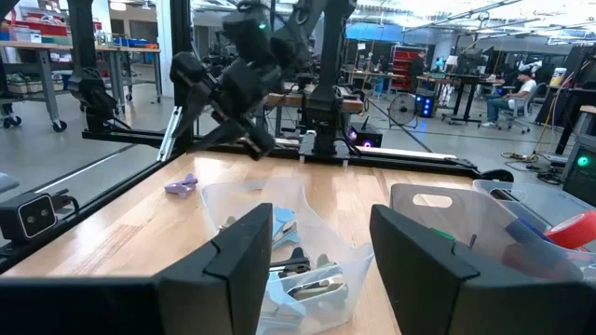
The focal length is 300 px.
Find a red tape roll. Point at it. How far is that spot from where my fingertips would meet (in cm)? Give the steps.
Where the fingertips would meet: pixel (325, 219), depth: about 10.9 cm
Red tape roll: pixel (572, 234), depth: about 42.3 cm
Forward = object depth - fingertip depth = 42.3 - 10.9 = 31.4 cm
Right of the fingertips: about 37.9 cm
Down from the fingertips: about 7.5 cm
Distance = sqrt(forward^2 + right^2 + down^2) = sqrt(31.4^2 + 37.9^2 + 7.5^2) = 49.8 cm
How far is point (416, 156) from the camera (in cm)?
80.9
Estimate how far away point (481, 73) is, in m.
4.688
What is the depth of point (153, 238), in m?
0.407
